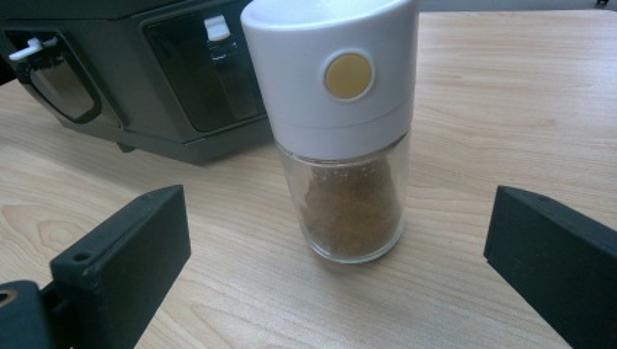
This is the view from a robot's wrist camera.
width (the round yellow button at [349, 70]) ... 0.014m
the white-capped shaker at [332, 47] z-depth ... 0.087m
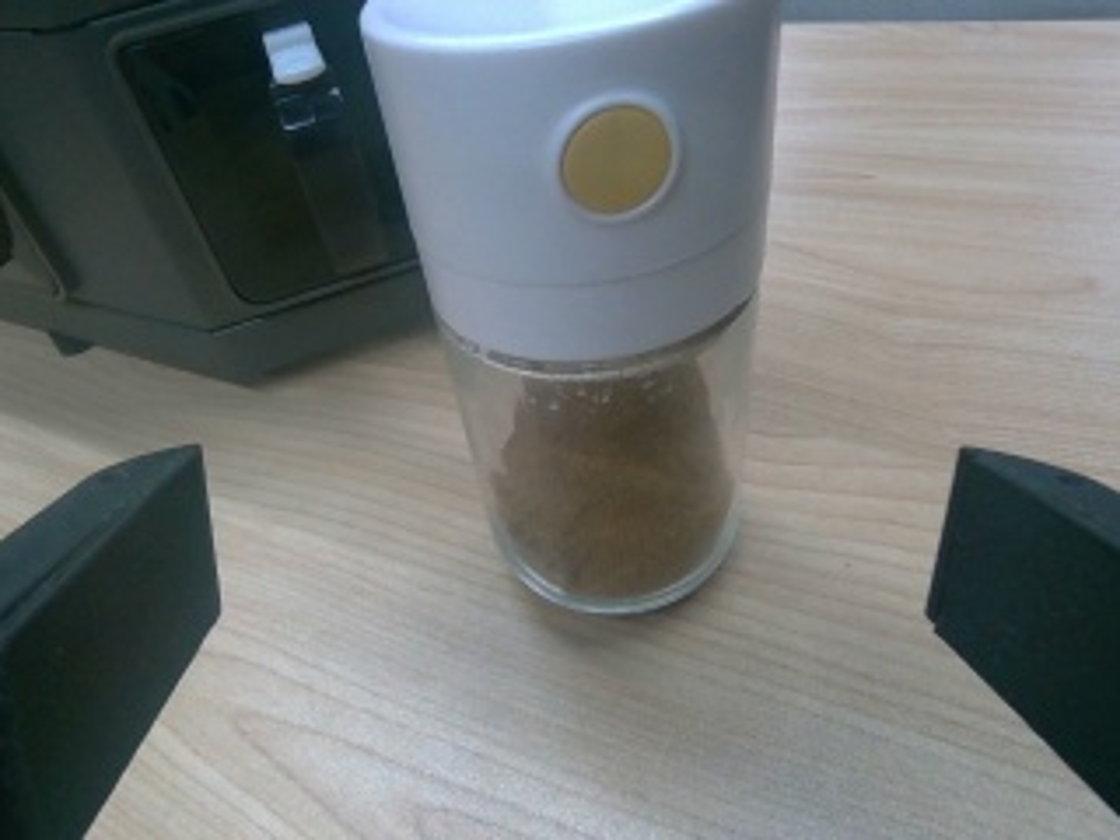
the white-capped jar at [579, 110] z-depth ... 0.090m
